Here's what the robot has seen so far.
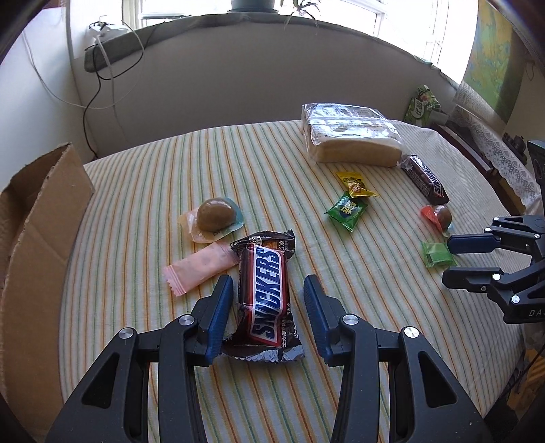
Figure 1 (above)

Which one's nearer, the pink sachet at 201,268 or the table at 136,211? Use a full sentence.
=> The pink sachet at 201,268 and the table at 136,211 differ in depth, and the closer of them is the pink sachet.
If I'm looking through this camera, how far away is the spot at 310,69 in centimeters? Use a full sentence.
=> From where the picture was taken, the spot at 310,69 is about 47.5 cm away.
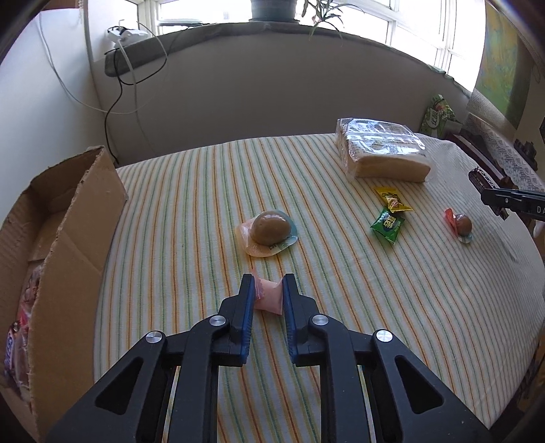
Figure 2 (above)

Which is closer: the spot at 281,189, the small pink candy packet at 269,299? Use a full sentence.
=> In the depth comparison of the spot at 281,189 and the small pink candy packet at 269,299, the closer one is the small pink candy packet at 269,299.
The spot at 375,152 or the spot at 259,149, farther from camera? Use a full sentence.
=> Measured from the camera, the farther of the spot at 375,152 and the spot at 259,149 is the spot at 259,149.
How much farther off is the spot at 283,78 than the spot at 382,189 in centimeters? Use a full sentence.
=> Measured from the camera, the spot at 283,78 sits behind the spot at 382,189 by 26.7 cm.
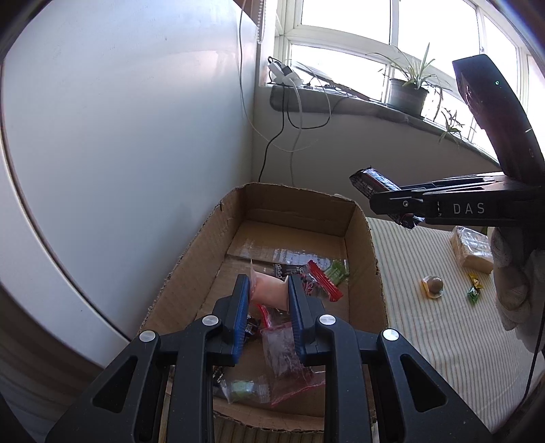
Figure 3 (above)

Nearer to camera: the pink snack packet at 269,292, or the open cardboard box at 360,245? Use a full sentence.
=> Looking at the pink snack packet at 269,292 and the open cardboard box at 360,245, the camera sits closer to the pink snack packet.
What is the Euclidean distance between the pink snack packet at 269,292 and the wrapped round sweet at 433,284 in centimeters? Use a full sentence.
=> The wrapped round sweet at 433,284 lies at a distance from the pink snack packet at 269,292 of about 25.1 cm.
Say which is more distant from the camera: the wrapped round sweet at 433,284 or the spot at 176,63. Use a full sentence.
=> Of the wrapped round sweet at 433,284 and the spot at 176,63, the one with the larger depth is the wrapped round sweet at 433,284.
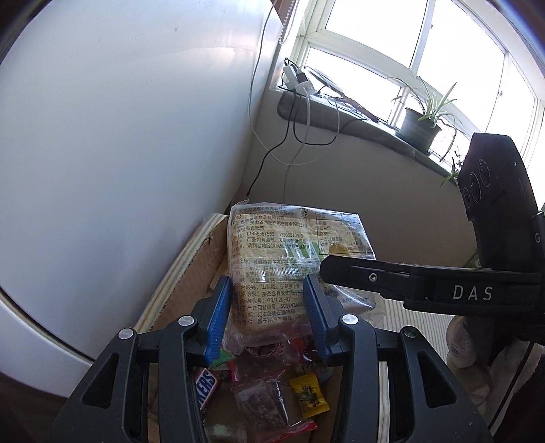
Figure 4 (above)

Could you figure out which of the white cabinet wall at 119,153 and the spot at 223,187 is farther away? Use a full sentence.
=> Given the white cabinet wall at 119,153 and the spot at 223,187, the farther one from the lens is the spot at 223,187.
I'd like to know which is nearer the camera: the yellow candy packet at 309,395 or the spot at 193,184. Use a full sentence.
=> Out of the yellow candy packet at 309,395 and the spot at 193,184, closest to the camera is the yellow candy packet at 309,395.
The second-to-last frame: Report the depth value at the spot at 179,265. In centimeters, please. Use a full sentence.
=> The spot at 179,265 is at a depth of 16.4 cm.
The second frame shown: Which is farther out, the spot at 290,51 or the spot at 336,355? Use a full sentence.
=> Between the spot at 336,355 and the spot at 290,51, the one that lies farther from the camera is the spot at 290,51.
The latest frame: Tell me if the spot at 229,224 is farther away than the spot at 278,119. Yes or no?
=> No.
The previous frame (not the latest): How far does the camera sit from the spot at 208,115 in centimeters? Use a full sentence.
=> The spot at 208,115 appears at a camera distance of 28.0 cm.
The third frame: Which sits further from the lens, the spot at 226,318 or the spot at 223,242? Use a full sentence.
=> When the spot at 223,242 and the spot at 226,318 are compared by camera distance, the farther is the spot at 223,242.
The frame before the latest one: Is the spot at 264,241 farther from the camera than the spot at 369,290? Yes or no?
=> Yes.
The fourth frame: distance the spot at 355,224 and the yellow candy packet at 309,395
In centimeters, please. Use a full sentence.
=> The vector from the spot at 355,224 to the yellow candy packet at 309,395 has a length of 16.6 cm.
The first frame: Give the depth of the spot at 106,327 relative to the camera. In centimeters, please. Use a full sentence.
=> The spot at 106,327 is at a depth of 9.5 cm.
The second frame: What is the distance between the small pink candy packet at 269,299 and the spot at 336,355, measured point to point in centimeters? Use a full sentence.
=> The direct distance between the small pink candy packet at 269,299 and the spot at 336,355 works out to 6.4 cm.
